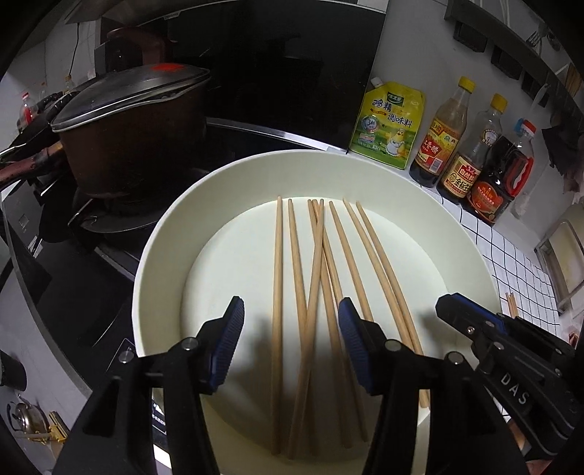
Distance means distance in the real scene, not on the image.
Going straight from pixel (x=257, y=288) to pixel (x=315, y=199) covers 12.5 cm.
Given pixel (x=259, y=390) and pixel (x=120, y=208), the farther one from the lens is pixel (x=120, y=208).
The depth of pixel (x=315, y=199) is 25.0 cm.
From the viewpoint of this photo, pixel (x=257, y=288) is 17.9 cm away.
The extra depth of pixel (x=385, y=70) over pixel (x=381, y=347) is 23.6 cm.
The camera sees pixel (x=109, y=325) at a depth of 15.1 cm.
